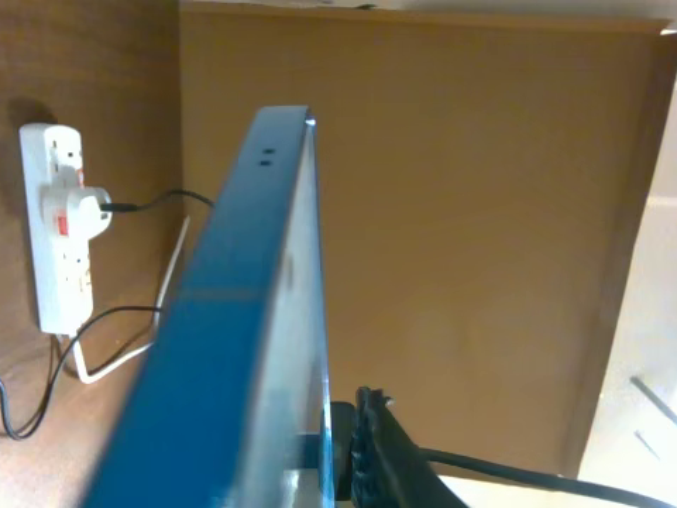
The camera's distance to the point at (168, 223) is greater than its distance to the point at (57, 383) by 0.285 meters.
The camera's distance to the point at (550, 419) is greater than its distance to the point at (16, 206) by 0.474 meters.
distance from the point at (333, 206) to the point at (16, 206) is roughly 0.492 meters
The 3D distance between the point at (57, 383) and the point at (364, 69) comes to 0.622 meters.
